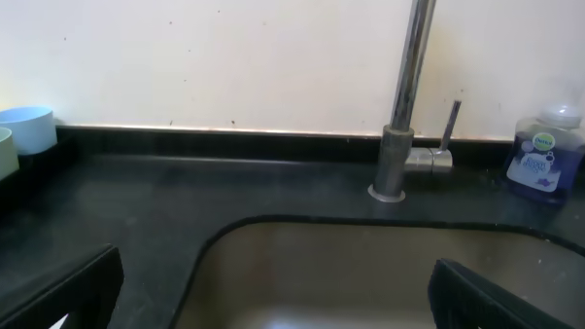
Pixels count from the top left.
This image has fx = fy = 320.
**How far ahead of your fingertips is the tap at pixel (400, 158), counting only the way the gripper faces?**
10.9 in

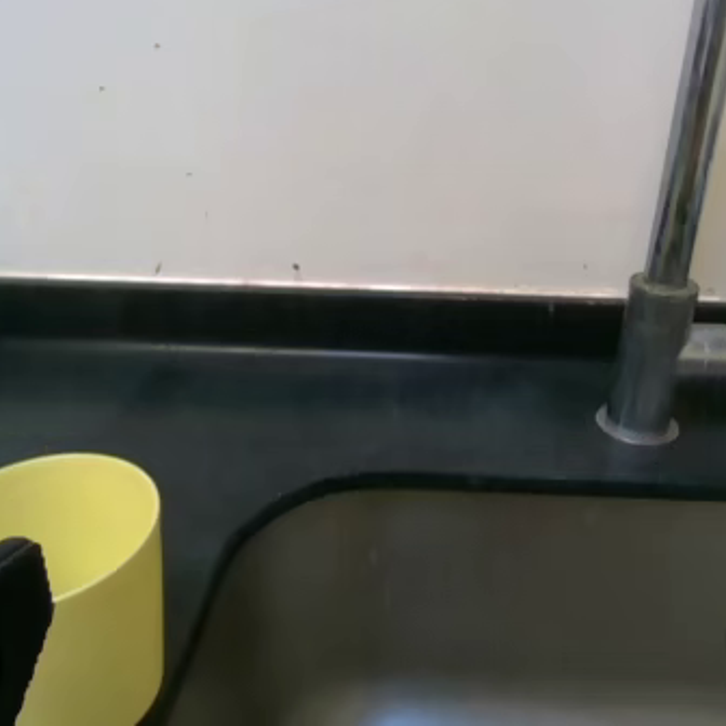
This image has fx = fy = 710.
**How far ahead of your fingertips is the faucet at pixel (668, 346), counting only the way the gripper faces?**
10.9 in

